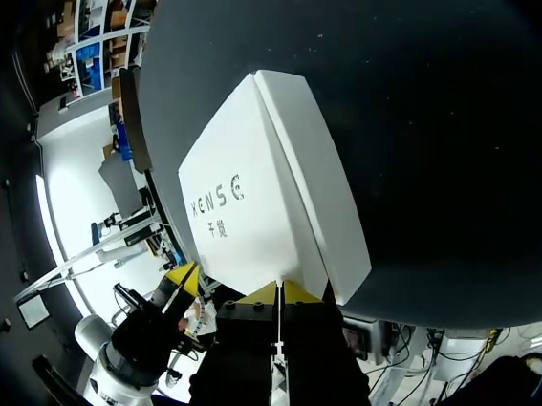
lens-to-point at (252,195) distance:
11 centimeters.
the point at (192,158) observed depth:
17 centimeters.
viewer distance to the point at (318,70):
10 centimeters.
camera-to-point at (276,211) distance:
10 centimeters.
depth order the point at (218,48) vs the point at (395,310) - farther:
The point at (218,48).
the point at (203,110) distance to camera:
22 centimeters.
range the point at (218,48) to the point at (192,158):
12 centimeters.
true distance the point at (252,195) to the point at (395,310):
13 centimeters.
